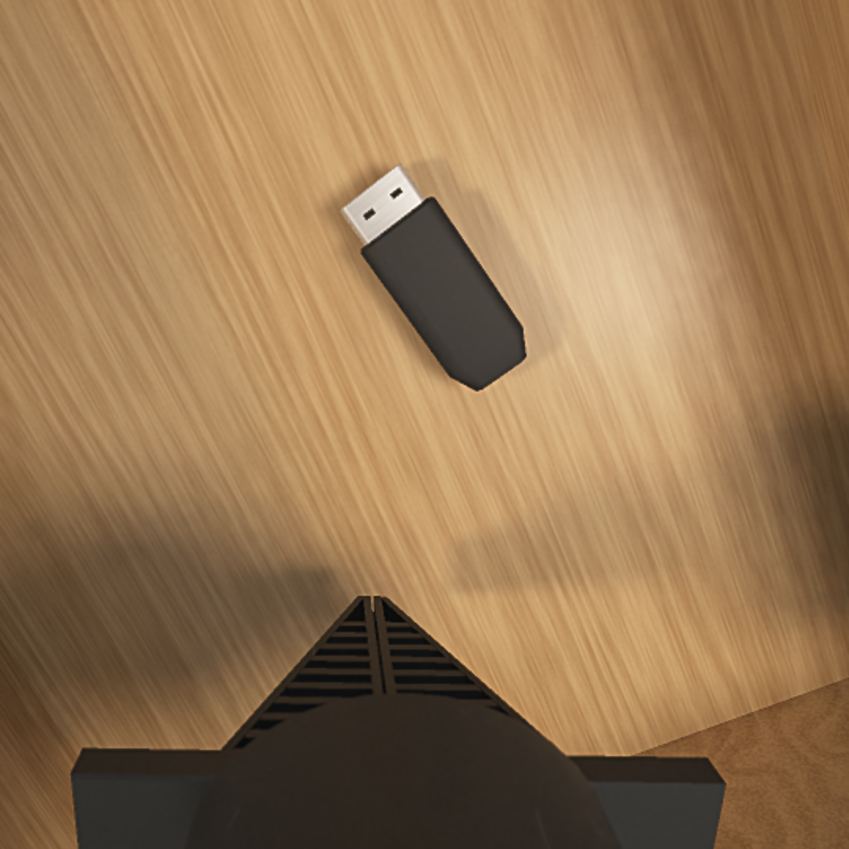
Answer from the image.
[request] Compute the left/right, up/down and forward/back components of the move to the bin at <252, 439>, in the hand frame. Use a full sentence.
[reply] To bring the fingertips to the bin, the gripper must move 2.8 centimeters to the left, 3.6 centimeters up and 2.0 centimeters forward.
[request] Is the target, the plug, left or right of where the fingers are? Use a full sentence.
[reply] With respect to the fingers, the plug is located on the right.
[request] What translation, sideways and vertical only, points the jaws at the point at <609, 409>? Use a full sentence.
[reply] To aim the arm at the point at <609, 409>, jog it 5.5 centimeters to the right and 4.4 centimeters up.
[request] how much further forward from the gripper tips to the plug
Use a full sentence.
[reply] The approach depth from the fingertips to the plug is about 0.9 centimeters.
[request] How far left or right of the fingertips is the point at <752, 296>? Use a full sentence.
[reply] Taken left-right from the claw, the point at <752, 296> is located 8.4 centimeters to the right.
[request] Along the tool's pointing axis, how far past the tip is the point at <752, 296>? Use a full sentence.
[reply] The gripper's remaining advance to be level with the point at <752, 296> is 2.0 centimeters.
